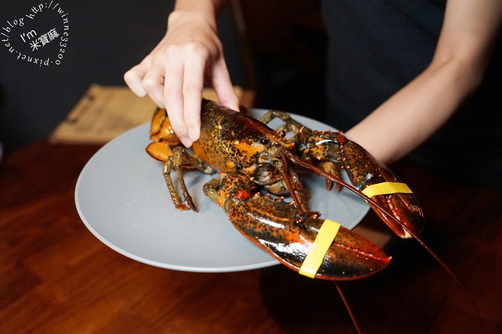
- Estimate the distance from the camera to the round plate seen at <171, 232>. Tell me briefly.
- Roughly 56.0 cm.
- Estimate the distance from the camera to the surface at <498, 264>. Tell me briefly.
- Roughly 58.6 cm.
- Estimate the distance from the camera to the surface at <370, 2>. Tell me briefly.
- Roughly 75.4 cm.
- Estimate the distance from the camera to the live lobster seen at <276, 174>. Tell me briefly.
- Roughly 62.2 cm.
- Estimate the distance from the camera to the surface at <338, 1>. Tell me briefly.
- Roughly 80.3 cm.
